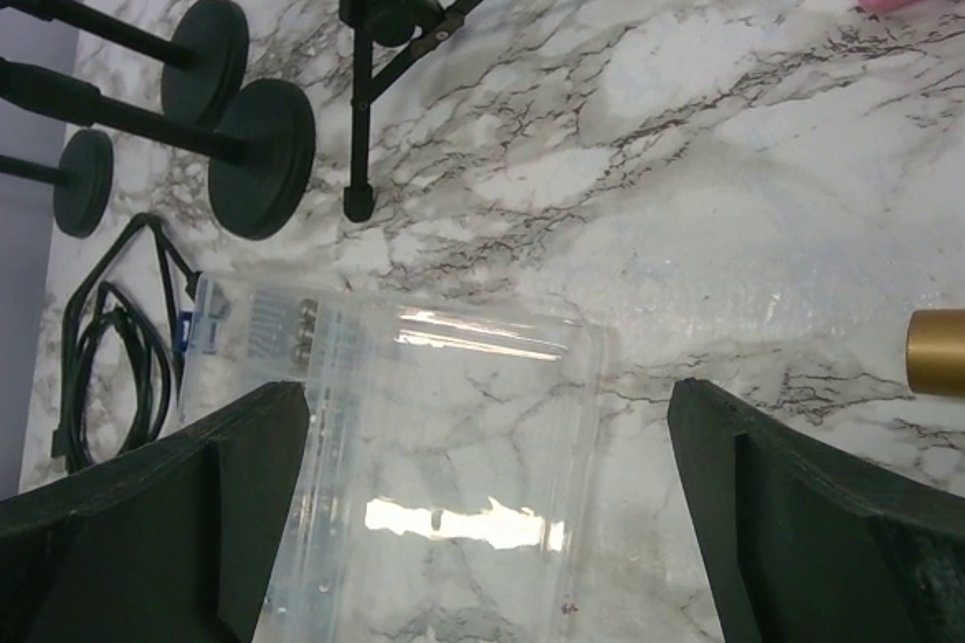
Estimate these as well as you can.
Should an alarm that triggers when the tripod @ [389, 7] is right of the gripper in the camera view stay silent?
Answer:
yes
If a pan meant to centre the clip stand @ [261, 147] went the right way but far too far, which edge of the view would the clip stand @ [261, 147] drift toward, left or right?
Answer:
right
